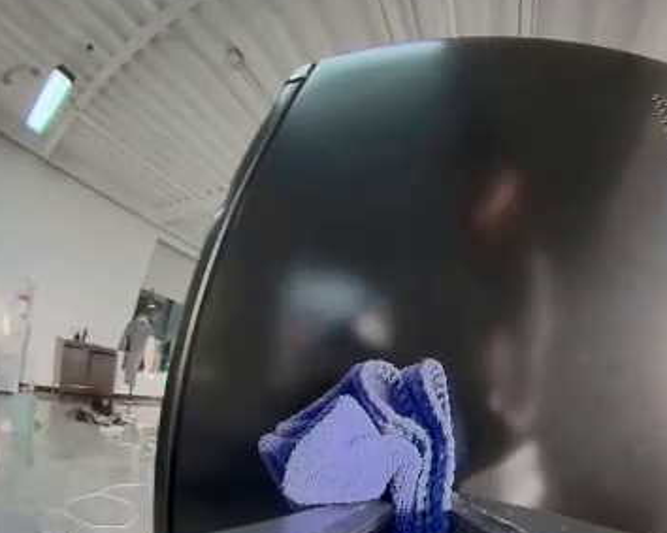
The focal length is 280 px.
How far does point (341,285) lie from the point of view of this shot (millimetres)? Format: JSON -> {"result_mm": 140}
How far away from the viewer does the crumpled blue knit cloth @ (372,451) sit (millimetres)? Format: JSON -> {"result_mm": 79}
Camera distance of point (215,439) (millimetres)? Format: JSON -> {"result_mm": 136}
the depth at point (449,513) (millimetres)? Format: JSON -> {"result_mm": 61}
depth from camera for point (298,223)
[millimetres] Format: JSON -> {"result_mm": 167}
